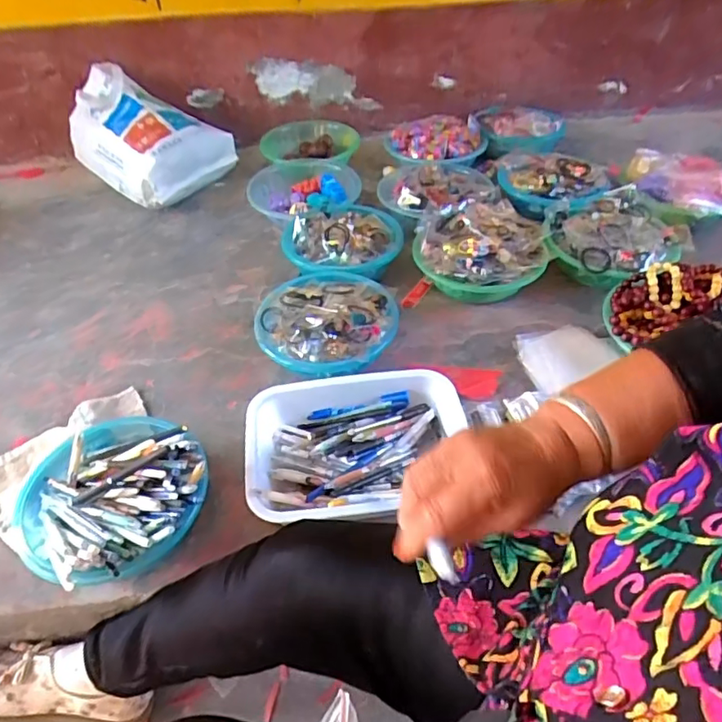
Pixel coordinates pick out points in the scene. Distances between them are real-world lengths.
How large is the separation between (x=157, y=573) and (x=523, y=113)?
4.434 ft

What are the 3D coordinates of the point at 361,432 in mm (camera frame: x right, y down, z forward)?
(1, 97, 753)

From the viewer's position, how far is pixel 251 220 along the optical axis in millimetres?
1285

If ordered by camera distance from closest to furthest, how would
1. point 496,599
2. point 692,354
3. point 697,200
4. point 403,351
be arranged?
point 692,354 → point 496,599 → point 403,351 → point 697,200

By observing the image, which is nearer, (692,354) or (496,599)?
(692,354)

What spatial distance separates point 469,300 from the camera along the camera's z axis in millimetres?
996

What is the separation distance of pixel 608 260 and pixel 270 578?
0.80 m

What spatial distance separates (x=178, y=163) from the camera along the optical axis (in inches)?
51.30

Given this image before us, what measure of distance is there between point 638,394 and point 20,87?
5.236 ft

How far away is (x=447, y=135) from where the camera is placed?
130.4cm

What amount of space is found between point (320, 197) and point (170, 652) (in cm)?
93.4

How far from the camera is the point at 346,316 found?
852 millimetres

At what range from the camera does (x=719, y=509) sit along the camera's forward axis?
0.25m

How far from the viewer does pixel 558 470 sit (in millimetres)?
360

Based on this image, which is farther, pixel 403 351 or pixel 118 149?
pixel 118 149

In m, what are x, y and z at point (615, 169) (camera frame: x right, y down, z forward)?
(0.579, -0.436, 1.258)

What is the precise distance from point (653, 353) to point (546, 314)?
2.025 ft

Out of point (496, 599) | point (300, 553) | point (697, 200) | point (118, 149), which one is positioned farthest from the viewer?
point (118, 149)

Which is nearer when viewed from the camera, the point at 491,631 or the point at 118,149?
the point at 491,631

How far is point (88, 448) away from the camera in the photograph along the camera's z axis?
30.23 inches

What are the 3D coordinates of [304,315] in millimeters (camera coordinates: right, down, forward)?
(-90, -72, 875)

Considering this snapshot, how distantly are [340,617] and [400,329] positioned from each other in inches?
22.28

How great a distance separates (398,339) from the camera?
95.0 centimetres
